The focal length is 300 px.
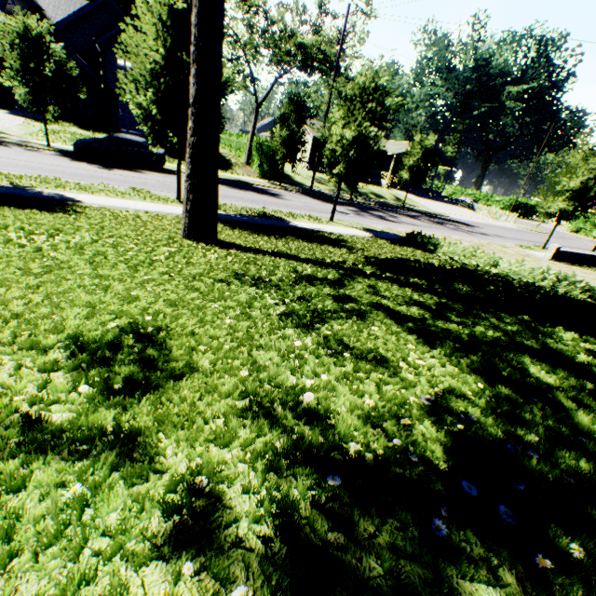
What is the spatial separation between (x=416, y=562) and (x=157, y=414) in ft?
5.15

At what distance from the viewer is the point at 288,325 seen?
3.44 meters

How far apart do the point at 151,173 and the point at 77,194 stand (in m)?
8.47

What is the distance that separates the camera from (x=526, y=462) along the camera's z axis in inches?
79.2

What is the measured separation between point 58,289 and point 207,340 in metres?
1.99

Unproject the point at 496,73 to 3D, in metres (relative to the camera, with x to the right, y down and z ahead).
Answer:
(47.04, -53.21, 70.50)

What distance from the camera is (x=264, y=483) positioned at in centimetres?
162

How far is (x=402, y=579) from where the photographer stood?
1.30 metres

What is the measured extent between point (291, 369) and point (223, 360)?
1.94 ft

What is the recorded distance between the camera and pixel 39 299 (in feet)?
9.86

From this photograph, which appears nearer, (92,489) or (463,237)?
(92,489)

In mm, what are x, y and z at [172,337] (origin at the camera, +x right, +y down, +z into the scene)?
(-1139, 360, 2711)

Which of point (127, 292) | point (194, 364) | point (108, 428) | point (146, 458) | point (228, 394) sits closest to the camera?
point (146, 458)

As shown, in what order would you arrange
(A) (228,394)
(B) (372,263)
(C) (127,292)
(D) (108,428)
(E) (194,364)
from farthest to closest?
(B) (372,263), (C) (127,292), (E) (194,364), (A) (228,394), (D) (108,428)

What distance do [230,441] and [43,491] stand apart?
2.92 feet

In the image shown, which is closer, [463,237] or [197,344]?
[197,344]

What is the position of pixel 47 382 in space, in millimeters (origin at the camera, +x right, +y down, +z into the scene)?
(-1701, 571, 2020)

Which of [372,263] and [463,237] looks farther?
[463,237]

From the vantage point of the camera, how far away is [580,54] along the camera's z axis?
60594 mm

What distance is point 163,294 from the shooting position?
3.60 metres

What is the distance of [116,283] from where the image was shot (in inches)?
145

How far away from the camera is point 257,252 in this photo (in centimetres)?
688

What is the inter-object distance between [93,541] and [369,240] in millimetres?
12153
